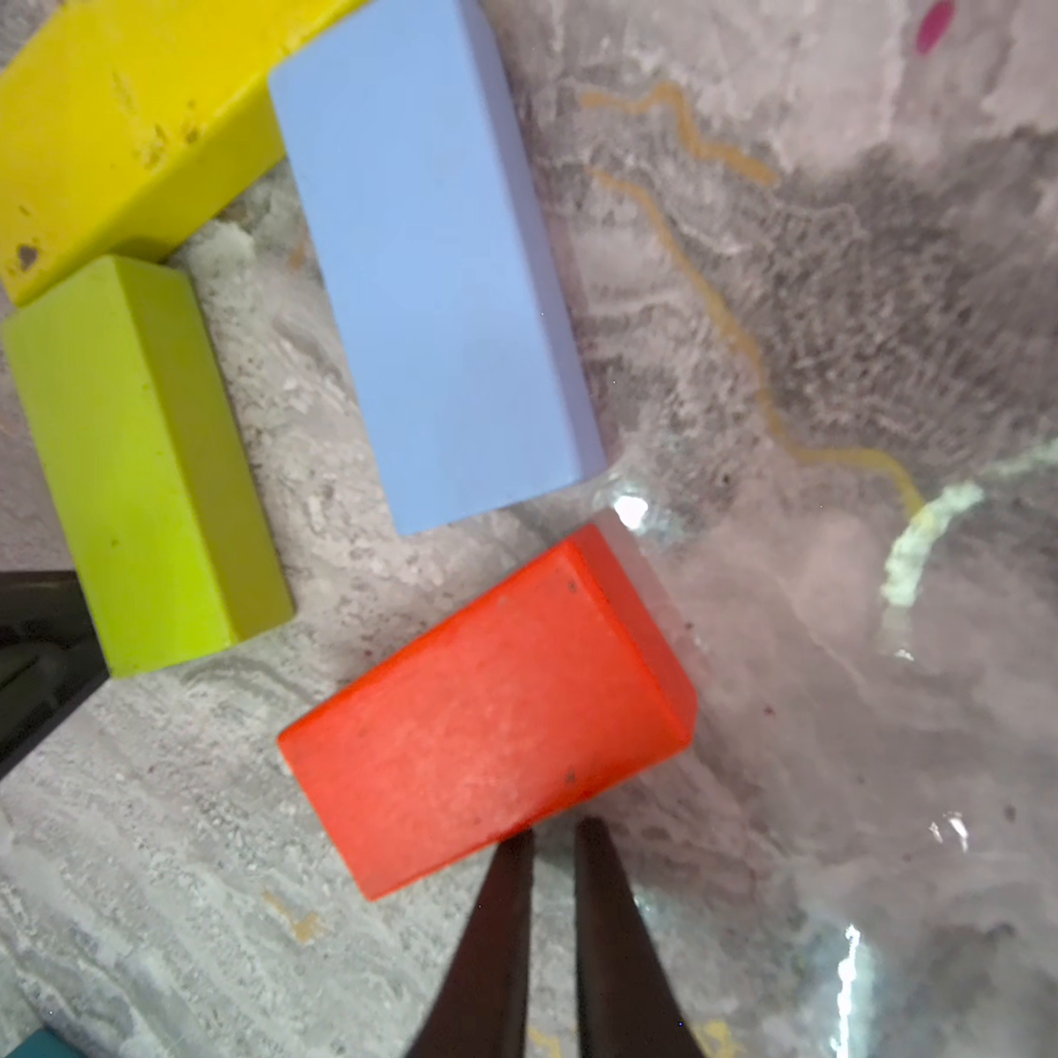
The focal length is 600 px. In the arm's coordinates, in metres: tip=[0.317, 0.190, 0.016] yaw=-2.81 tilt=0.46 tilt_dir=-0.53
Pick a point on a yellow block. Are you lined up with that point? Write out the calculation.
Yellow block: at (120, 130)
Spot straight below the gripper: (559, 839)
Error right in the picture ≈ -0.063 m
Error up in the picture ≈ 0.104 m
Picture right, in the arm's axes = (cos(yaw), sin(yaw)) = (cos(-2.81), sin(-2.81)) = (-0.946, -0.326)
Picture up, in the arm's axes = (-sin(yaw), cos(yaw)) = (0.326, -0.946)
Move = error right · picture right + error up · picture up = -0.063 · (-0.946, -0.326) + 0.104 · (0.326, -0.946) = (0.094, -0.078) m
Goal = tip + move = (0.317, 0.190) + (0.094, -0.078) = (0.411, 0.112) m
Length of the move = √(0.094² + (-0.078)²) = 0.122 m
Lined up (within 0.02 m)? 0.122 ≥ 0.02, so no
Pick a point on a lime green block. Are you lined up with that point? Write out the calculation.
Lime green block: at (108, 350)
Spot straight below the gripper: (559, 839)
Error right in the picture ≈ -0.069 m
Error up in the picture ≈ 0.075 m
Picture right, in the arm's axes = (cos(yaw), sin(yaw)) = (cos(-2.81), sin(-2.81)) = (-0.946, -0.326)
Picture up, in the arm's axes = (-sin(yaw), cos(yaw)) = (0.326, -0.946)
Move = error right · picture right + error up · picture up = -0.069 · (-0.946, -0.326) + 0.075 · (0.326, -0.946) = (0.090, -0.048) m
Goal = tip + move = (0.317, 0.190) + (0.090, -0.048) = (0.407, 0.142) m
Length of the move = √(0.090² + (-0.048)²) = 0.102 m
Lined up (within 0.02 m)? 0.102 ≥ 0.02, so no
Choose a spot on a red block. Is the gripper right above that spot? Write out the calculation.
Red block: at (538, 699)
Spot straight below the gripper: (559, 839)
Error right in the picture ≈ 0.002 m
Error up in the picture ≈ 0.029 m
Picture right, in the arm's axes = (cos(yaw), sin(yaw)) = (cos(-2.81), sin(-2.81)) = (-0.946, -0.326)
Picture up, in the arm's axes = (-sin(yaw), cos(yaw)) = (0.326, -0.946)
Move = error right · picture right + error up · picture up = 0.002 · (-0.946, -0.326) + 0.029 · (0.326, -0.946) = (0.008, -0.028) m
Goal = tip + move = (0.317, 0.190) + (0.008, -0.028) = (0.325, 0.162) m
Length of the move = √(0.008² + (-0.028)²) = 0.029 m
Lined up (within 0.02 m)? 0.029 ≥ 0.02, so no
